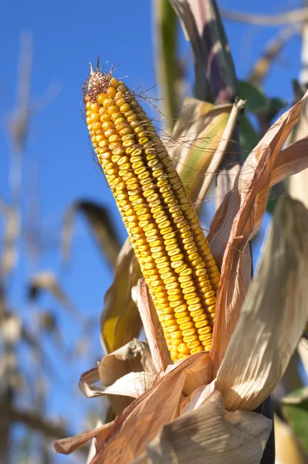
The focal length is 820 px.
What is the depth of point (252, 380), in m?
0.446
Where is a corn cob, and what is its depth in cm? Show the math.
Position in the image: (155, 214)
Endpoints: (97, 70), (206, 349)
Size in the image = sqrt((206 - 97)**2 + (349 - 70)**2) = 300 px
Real size ~ 17.8 cm
Depth = focal length * real size / size in the image = 820 * 17.8 / 300 = 48.7 cm
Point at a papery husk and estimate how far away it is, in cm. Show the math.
Position in the image: (140, 417)
Endpoints: (65, 453), (210, 360)
Size in the image = sqrt((210 - 65)**2 + (453 - 360)**2) = 172 px
Real size ~ 9.7 cm
Depth = focal length * real size / size in the image = 820 * 9.7 / 172 = 46.2 cm
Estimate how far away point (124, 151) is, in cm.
48.5
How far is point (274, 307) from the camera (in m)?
0.423
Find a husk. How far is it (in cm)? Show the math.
Position in the image: (121, 303)
Endpoints: (113, 350), (129, 240)
Size in the image = sqrt((129 - 113)**2 + (350 - 240)**2) = 111 px
Real size ~ 8.0 cm
Depth = focal length * real size / size in the image = 820 * 8.0 / 111 = 59.1 cm
